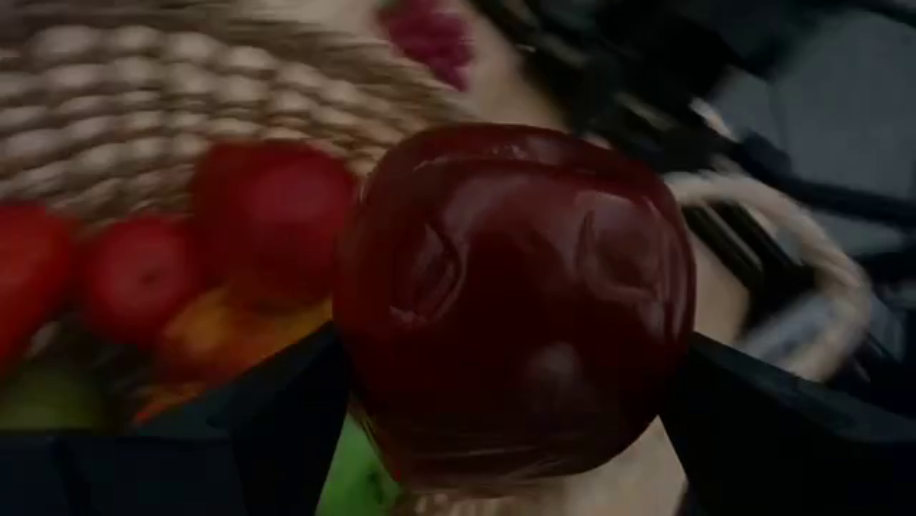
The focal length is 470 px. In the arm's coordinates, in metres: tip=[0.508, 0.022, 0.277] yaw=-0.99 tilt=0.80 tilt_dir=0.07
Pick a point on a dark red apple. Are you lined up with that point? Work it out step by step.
Dark red apple: at (517, 287)
Spot straight below the gripper: (504, 343)
Error right in the image ≈ -0.016 m (measured in the arm's xy plane; from this camera angle, the point appears right of the landing spot)
Error up in the image ≈ 0.005 m
Image right, in the arm's axes = (cos(yaw), sin(yaw)) = (cos(-0.99), sin(-0.99)) = (0.549, -0.836)
Image up, in the arm's axes = (-sin(yaw), cos(yaw)) = (0.836, 0.549)
Move = error right × image right + error up × image up = -0.016 × (0.549, -0.836) + 0.005 × (0.836, 0.549) = (-0.005, 0.016) m
Goal = tip + move = (0.508, 0.022) + (-0.005, 0.016) = (0.503, 0.038) m
Length of the move = √((-0.005)² + 0.016²) = 0.017 m
Lined up (within 0.02 m)? 0.017 < 0.02, so yes
